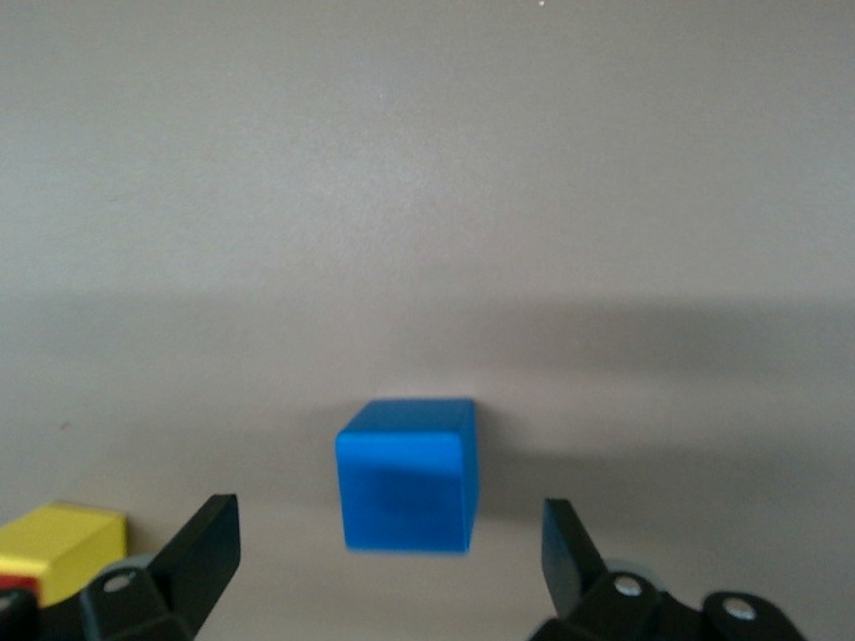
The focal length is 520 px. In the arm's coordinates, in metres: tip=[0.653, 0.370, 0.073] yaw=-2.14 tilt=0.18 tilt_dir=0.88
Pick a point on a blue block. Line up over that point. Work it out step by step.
Blue block: at (405, 453)
Going straight down, the gripper lands at: (416, 473)
Gap right in the picture ~ -0.003 m
Gap up in the picture ~ 0.007 m
Picture right, in the arm's axes = (cos(yaw), sin(yaw)) = (cos(-2.14), sin(-2.14)) = (-0.539, -0.842)
Picture up, in the arm's axes = (-sin(yaw), cos(yaw)) = (0.842, -0.539)
Move = gap right * picture right + gap up * picture up = -0.003 * (-0.539, -0.842) + 0.007 * (0.842, -0.539) = (0.008, -0.001) m
Goal = tip + move = (0.653, 0.370) + (0.008, -0.001) = (0.661, 0.369) m
Length of the move = sqrt(0.008**2 + (-0.001)**2) = 0.008 m
Already lined up (within 0.02 m)? 0.008 < 0.02, so yes
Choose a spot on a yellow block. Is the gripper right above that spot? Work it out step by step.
Yellow block: at (58, 546)
Going straight down, the gripper lands at: (416, 473)
Gap right in the picture ~ -0.182 m
Gap up in the picture ~ -0.056 m
Picture right, in the arm's axes = (cos(yaw), sin(yaw)) = (cos(-2.14), sin(-2.14)) = (-0.539, -0.842)
Picture up, in the arm's axes = (-sin(yaw), cos(yaw)) = (0.842, -0.539)
Move = gap right * picture right + gap up * picture up = -0.182 * (-0.539, -0.842) + (-0.056) * (0.842, -0.539) = (0.051, 0.183) m
Goal = tip + move = (0.653, 0.370) + (0.051, 0.183) = (0.704, 0.553) m
Length of the move = sqrt(0.051**2 + 0.183**2) = 0.190 m
Lined up (within 0.02 m)? 0.190 >= 0.02, so no
